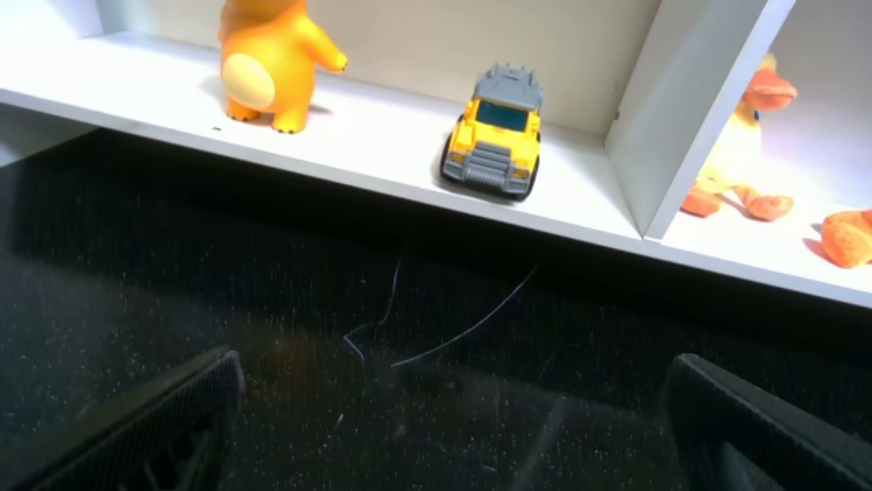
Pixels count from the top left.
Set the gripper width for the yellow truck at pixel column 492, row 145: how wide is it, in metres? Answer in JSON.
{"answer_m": 0.052}
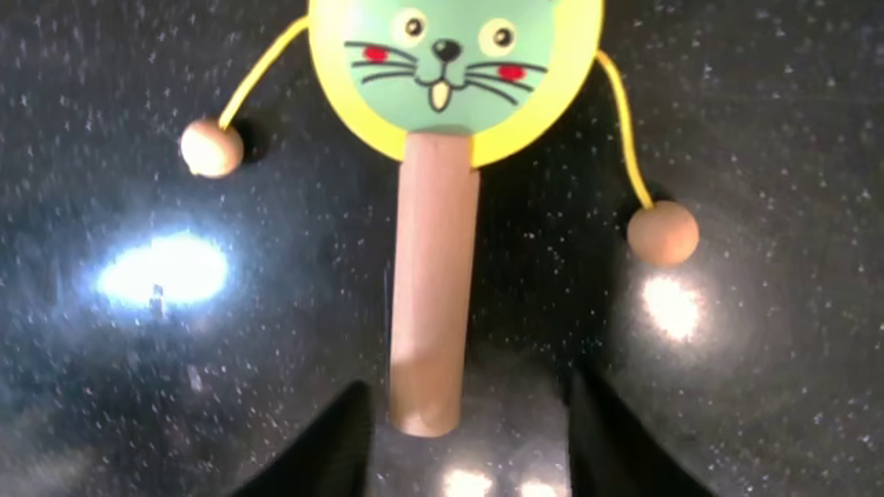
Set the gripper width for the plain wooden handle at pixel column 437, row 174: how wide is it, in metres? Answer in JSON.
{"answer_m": 0.014}
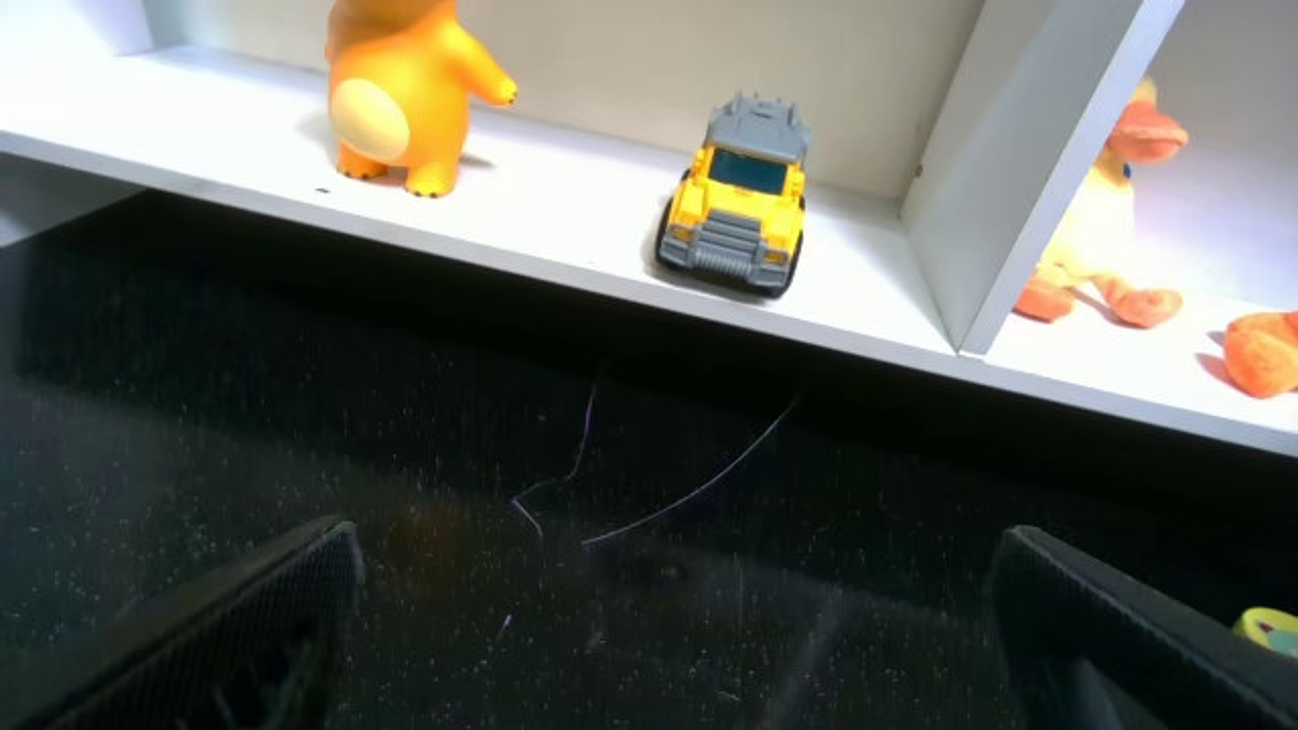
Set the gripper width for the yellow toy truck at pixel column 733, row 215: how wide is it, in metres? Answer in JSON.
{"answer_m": 0.052}
